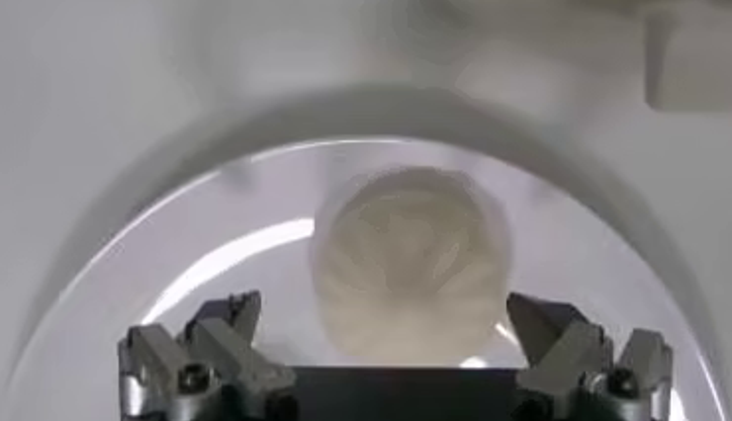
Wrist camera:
the spot at pixel (x=632, y=416)-to-spot at pixel (x=552, y=60) depth gap (m): 0.15
the spot at pixel (x=632, y=416) ↔ the spot at pixel (x=475, y=192) distance (m): 0.14
measured depth of the spot at pixel (x=475, y=192) (m): 0.28
the spot at pixel (x=303, y=265) distance from viewpoint (m): 0.29
camera-to-spot at pixel (x=727, y=319) distance (m): 0.31
camera range to the spot at pixel (x=390, y=172) (m): 0.28
camera-to-spot at pixel (x=48, y=119) distance (m): 0.29
